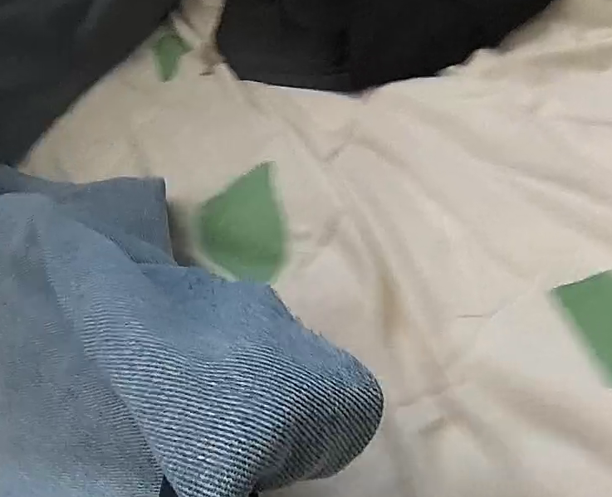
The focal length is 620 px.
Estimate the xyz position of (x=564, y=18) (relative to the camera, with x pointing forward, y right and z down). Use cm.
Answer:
(35.2, 16.6, -15.0)

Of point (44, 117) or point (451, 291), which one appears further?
point (44, 117)

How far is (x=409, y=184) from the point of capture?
318mm

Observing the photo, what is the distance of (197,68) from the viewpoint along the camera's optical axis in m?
0.456

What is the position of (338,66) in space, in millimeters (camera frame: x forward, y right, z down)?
(386, 23, -117)

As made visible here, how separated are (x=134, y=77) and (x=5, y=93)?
0.351 ft

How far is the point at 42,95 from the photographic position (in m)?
0.476

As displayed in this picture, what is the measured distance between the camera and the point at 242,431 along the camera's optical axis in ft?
0.355

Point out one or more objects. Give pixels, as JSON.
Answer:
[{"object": "jeans", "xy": [17, 374]}]

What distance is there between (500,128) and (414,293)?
0.112 meters

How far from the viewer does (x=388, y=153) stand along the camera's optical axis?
33.6cm

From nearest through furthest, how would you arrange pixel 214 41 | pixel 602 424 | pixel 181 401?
pixel 181 401 < pixel 602 424 < pixel 214 41

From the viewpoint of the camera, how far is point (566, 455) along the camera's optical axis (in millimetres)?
219

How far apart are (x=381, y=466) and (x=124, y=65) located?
40.9 cm

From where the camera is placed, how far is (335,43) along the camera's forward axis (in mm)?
390

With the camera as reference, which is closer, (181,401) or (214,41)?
(181,401)

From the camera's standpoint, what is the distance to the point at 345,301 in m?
0.288

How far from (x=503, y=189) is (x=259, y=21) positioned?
0.231 m
